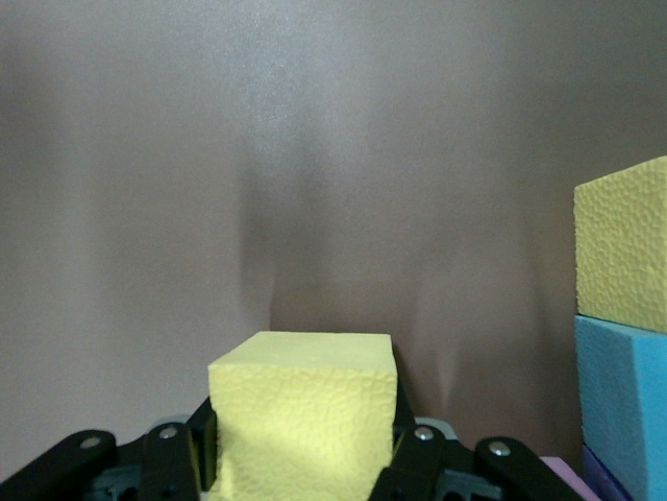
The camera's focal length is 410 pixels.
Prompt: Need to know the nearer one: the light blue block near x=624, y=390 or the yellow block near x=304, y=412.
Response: the yellow block

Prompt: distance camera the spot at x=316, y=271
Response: 19.6 centimetres

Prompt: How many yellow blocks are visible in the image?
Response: There are two yellow blocks visible.

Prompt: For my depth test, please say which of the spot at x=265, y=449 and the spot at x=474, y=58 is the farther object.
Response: the spot at x=474, y=58

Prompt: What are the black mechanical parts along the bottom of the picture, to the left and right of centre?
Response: The fingers of a gripper.

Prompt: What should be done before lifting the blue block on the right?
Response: Remove the block resting on top.

